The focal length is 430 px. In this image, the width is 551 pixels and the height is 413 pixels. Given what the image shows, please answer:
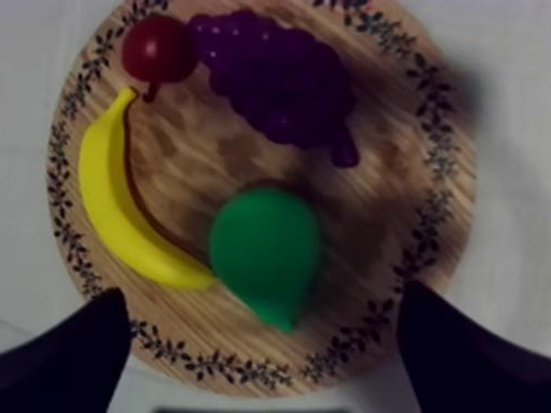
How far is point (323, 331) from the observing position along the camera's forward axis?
0.26 metres

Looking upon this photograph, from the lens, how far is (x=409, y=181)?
241mm

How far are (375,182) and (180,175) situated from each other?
12.9 cm

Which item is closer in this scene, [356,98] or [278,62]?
[278,62]

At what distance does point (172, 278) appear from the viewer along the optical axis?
0.26 meters

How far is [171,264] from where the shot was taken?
26.1cm

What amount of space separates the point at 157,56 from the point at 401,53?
14.7 cm

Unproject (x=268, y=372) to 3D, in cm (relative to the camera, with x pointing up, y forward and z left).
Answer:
(-11.1, 27.1, 0.5)

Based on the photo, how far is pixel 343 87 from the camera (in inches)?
8.64

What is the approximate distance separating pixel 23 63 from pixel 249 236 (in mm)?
275

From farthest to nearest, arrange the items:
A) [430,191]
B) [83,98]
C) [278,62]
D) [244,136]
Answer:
[83,98] → [244,136] → [430,191] → [278,62]

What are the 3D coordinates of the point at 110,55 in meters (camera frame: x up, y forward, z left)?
(0.113, 0.289, 0.124)

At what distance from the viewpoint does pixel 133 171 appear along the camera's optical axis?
296mm

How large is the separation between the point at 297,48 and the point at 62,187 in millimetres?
212

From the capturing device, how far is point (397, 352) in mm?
246

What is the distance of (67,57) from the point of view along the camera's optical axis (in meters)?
0.31

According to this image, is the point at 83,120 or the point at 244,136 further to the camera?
the point at 83,120

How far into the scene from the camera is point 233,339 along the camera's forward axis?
27.8cm

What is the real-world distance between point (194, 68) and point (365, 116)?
11.6 cm

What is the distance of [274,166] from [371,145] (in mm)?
62

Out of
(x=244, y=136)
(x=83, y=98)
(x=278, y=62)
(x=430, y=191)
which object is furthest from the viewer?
(x=83, y=98)

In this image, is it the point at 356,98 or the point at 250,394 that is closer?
the point at 356,98

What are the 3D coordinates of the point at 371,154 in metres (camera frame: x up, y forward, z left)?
(0.031, 0.249, -0.057)
